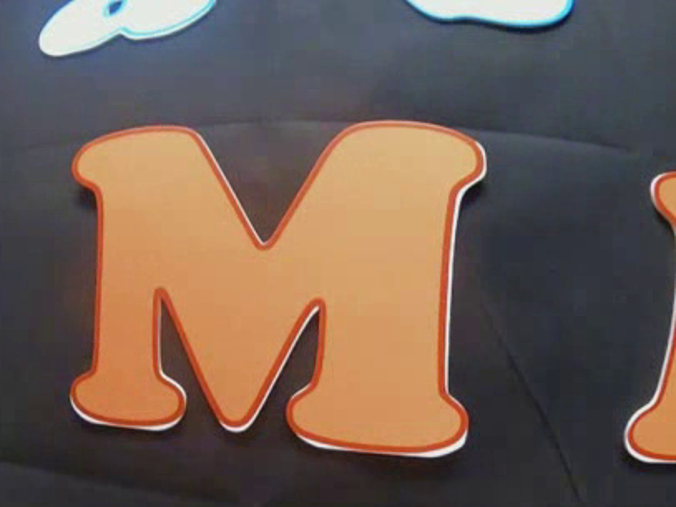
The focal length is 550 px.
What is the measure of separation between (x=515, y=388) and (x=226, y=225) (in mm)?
274

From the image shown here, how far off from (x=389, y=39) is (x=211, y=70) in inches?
6.32

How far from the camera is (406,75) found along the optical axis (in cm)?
44.2

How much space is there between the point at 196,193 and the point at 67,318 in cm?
17.4

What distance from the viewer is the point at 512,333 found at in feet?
1.342

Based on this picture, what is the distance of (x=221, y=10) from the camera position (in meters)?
0.478

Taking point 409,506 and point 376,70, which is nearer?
point 409,506

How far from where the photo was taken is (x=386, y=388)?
16.08 inches

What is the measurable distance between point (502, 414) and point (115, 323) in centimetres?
33.8

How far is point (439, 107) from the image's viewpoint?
0.434 m

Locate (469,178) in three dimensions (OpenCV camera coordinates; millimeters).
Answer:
(105, -72, 420)

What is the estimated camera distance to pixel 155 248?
42.8cm

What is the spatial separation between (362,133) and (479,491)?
34.9 centimetres

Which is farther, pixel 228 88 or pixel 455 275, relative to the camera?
pixel 228 88

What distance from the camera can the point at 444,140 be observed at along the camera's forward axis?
426mm

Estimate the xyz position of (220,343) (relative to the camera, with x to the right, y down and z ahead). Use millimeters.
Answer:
(-95, 81, 418)

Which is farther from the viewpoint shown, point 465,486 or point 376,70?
point 376,70

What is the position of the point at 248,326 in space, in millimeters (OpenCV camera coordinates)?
(-71, 65, 417)

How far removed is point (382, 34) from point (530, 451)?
1.403ft

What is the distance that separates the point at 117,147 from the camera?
444mm

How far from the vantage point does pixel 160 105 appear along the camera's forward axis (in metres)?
0.458
